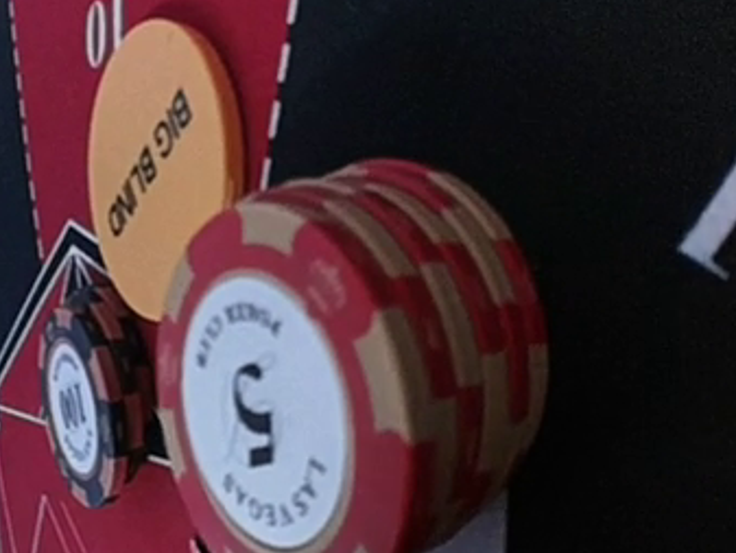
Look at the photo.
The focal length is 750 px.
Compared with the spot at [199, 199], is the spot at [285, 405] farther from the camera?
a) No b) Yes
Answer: a
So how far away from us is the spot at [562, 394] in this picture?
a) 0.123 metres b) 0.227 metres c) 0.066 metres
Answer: c
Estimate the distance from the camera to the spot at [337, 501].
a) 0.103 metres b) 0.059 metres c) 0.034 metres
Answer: b
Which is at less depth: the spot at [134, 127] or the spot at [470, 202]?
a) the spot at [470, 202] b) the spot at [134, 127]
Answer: a
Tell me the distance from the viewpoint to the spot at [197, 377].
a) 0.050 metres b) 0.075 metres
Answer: b
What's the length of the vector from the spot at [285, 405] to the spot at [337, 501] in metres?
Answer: 0.010 metres
